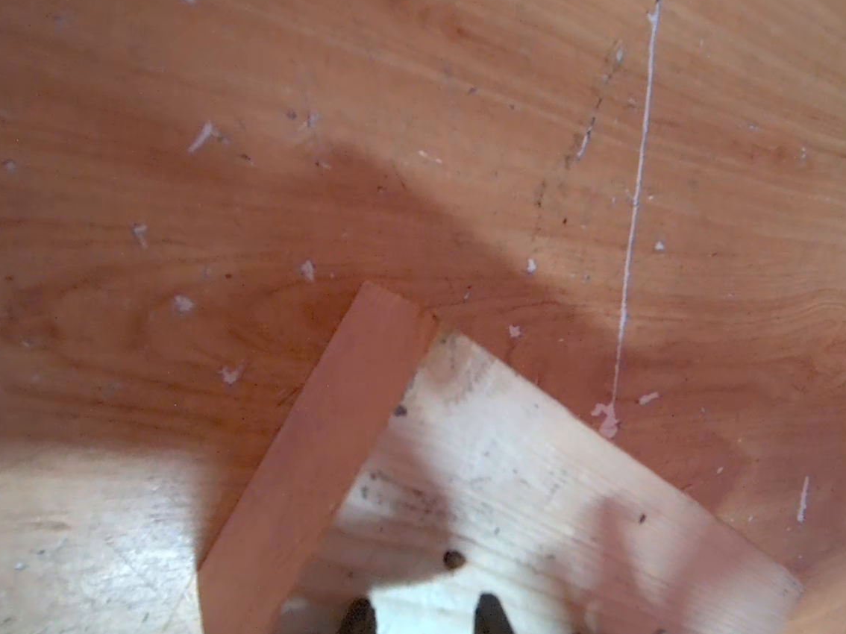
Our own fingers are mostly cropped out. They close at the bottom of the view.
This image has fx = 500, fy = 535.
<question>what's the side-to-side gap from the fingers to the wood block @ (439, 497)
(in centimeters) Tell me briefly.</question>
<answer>Should be 0.4 cm right.</answer>
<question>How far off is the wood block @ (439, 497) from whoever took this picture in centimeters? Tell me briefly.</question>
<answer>Roughly 9.8 cm.</answer>
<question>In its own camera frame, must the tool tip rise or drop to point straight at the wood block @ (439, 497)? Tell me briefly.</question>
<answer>Looks like up.</answer>
